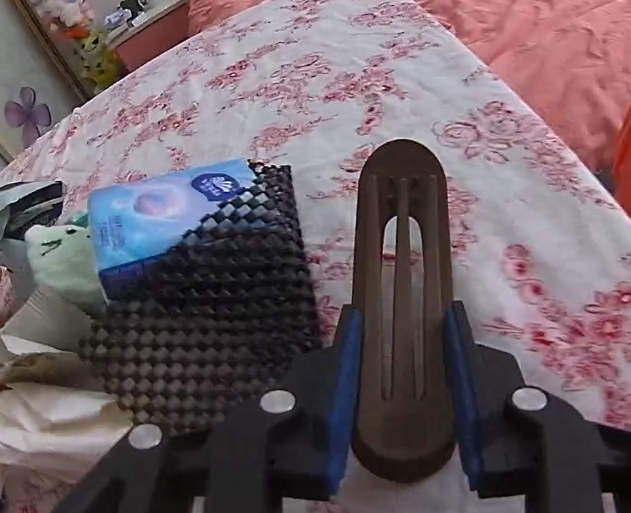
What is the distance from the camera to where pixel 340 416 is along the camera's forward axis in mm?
81

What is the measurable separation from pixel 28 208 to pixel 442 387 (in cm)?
20.0

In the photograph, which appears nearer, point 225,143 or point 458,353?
point 458,353

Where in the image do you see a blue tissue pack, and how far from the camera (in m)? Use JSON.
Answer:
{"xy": [172, 218], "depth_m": 0.153}

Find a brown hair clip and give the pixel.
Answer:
(400, 247)

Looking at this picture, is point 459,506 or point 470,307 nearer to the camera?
point 459,506

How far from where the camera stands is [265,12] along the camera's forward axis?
33.8 centimetres

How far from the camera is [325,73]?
0.240 metres

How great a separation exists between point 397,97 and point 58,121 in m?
2.144

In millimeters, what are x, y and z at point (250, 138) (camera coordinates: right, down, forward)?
(-37, -62, 230)

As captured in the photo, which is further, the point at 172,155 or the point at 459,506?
the point at 172,155

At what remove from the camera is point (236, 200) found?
0.517ft

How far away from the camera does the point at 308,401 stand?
0.273 feet

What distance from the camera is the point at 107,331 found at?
5.58 inches

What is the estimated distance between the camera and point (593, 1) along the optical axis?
57.6 centimetres

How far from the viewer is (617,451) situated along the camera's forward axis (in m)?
0.060

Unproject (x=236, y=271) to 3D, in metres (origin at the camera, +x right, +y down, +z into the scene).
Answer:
(-0.027, 0.005, 0.150)

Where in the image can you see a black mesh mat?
[208,311]

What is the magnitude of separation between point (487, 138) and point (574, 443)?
13.8cm

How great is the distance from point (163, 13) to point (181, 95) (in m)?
1.680
